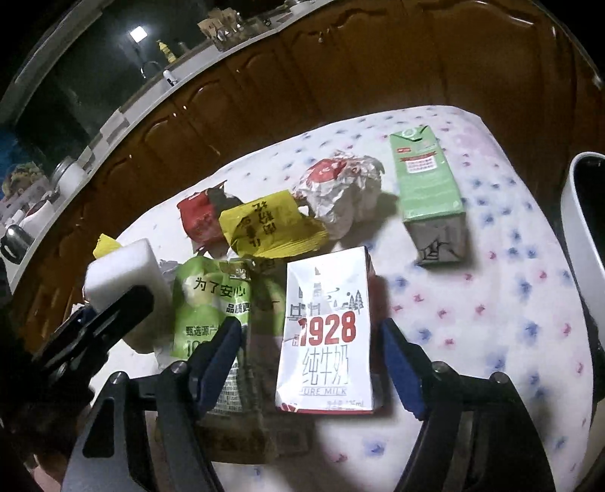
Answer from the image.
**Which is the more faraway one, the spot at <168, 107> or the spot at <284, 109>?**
the spot at <284, 109>

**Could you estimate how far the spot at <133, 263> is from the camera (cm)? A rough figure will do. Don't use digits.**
nine centimetres

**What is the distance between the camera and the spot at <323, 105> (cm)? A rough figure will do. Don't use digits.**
one hundred eighteen centimetres

